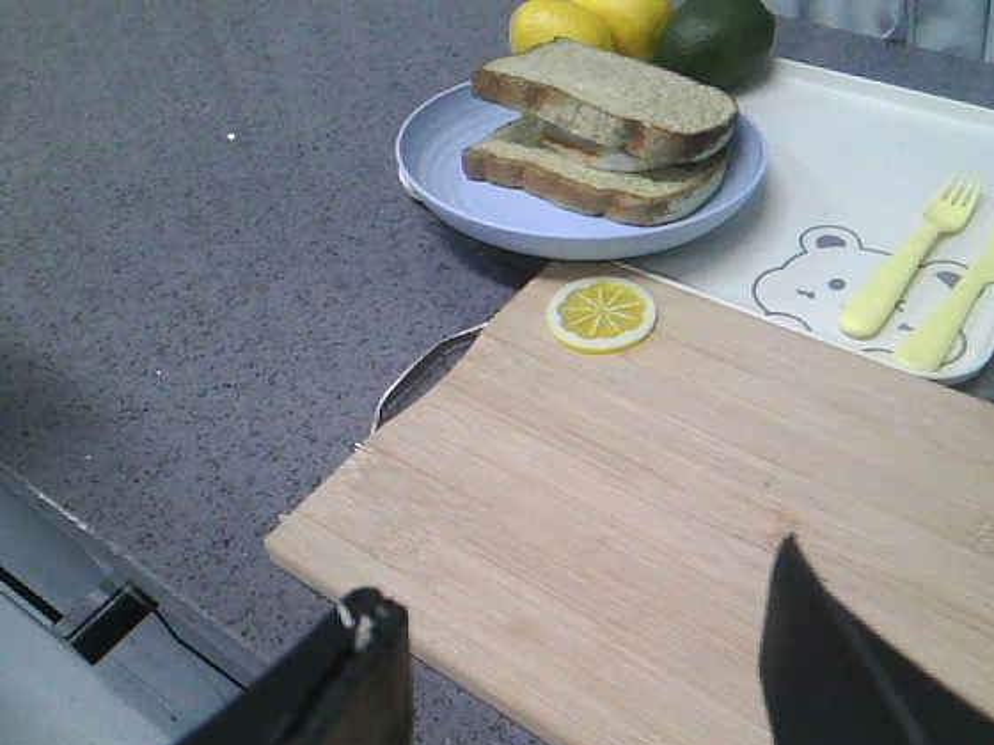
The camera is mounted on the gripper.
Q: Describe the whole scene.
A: A wooden board lies on a dark speckled surface with a lemon slice near one corner. Behind it are a sandwich on a blue plate and a white tray with a bear drawing and yellow utensils. Yellow and dark green fruits sit at the back, and dark gripper fingers show at the bottom.
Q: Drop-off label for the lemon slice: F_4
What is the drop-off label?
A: F_4
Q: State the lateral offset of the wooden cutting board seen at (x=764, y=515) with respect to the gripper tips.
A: Right: 82 millimeters
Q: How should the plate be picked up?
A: Grip it by the rim and keep it level so the sandwich doesn't slide off.
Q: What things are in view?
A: There is a sandwich on a blue plate, a lemon slice, a wooden board, a white tray with yellow utensils, whole yellow fruits and a dark green fruit.
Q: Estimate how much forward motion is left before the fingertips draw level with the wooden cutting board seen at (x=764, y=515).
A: 238 millimeters
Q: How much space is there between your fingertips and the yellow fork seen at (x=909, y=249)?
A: 447 millimeters
